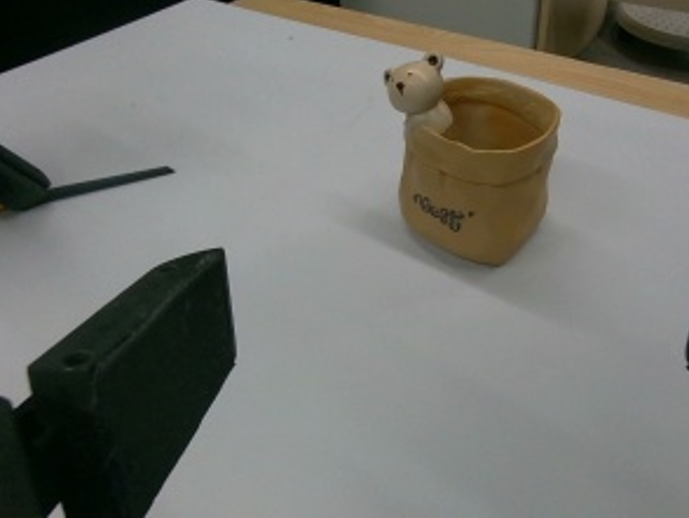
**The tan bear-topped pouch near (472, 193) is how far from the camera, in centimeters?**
~25.0 centimeters

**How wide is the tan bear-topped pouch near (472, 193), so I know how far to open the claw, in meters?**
~0.072 meters

